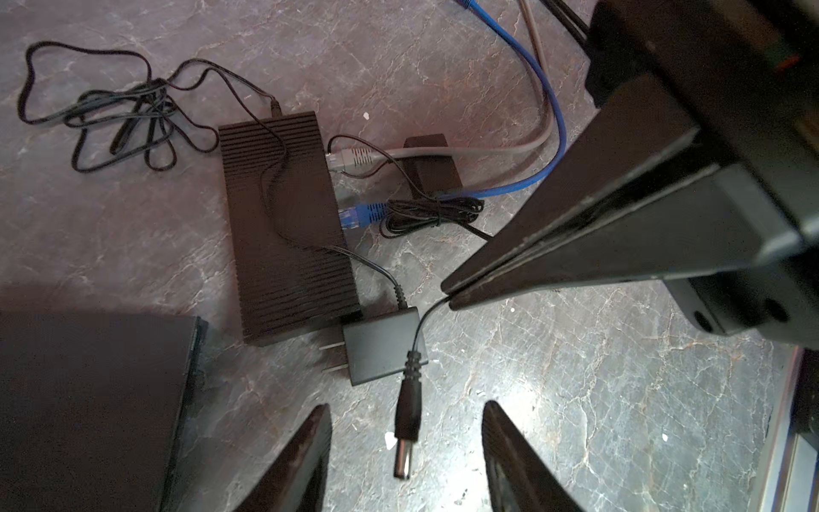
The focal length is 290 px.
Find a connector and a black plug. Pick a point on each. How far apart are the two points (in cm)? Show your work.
Connector: at (359, 216), depth ≈ 20.1 cm
Black plug: at (408, 409), depth ≈ 9.2 cm
Gap across the image ≈ 7.8 cm
Depth gap = 20.1 − 9.2 = 10.9 cm
Straight-line distance = √(gap across the image² + depth gap²) = √(7.8² + 10.9²) = 13.4 cm
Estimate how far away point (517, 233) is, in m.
0.09
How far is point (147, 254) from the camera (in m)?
0.19
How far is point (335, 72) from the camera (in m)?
0.27
